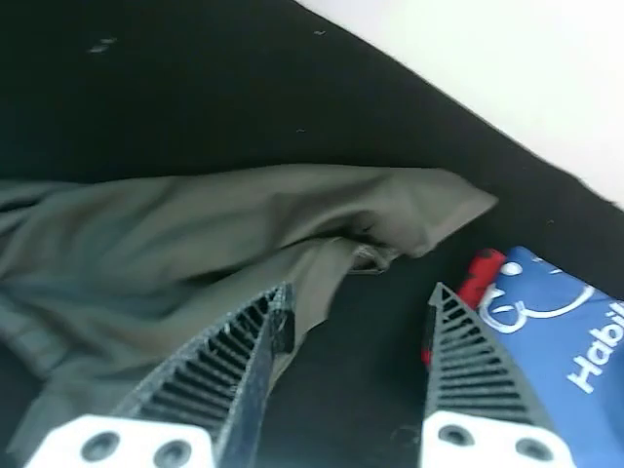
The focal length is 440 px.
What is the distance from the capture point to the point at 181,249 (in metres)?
0.323

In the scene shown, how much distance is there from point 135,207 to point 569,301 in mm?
316

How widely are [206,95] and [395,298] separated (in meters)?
0.225

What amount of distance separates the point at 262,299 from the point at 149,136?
0.266 metres

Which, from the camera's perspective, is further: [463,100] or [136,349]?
[463,100]

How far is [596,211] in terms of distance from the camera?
399 millimetres

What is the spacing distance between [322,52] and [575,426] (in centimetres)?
34.6

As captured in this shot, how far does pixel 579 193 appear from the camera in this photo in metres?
0.401

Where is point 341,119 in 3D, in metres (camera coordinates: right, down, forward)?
(0.017, -0.099, 0.378)

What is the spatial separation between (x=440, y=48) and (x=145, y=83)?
25.4 cm

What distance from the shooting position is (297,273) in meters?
0.307

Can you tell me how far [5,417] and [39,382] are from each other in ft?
0.093

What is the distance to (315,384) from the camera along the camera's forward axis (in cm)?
31.6

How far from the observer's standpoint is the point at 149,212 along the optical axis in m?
0.327

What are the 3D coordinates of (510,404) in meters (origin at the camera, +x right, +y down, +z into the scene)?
(0.037, 0.034, 0.087)

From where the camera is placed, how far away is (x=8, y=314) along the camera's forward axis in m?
0.292

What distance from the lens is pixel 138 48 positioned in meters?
0.362

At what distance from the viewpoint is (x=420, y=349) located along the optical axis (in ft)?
1.103

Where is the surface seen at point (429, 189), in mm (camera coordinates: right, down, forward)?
(88, -36, 359)

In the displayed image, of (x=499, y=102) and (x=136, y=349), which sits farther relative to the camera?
(x=499, y=102)
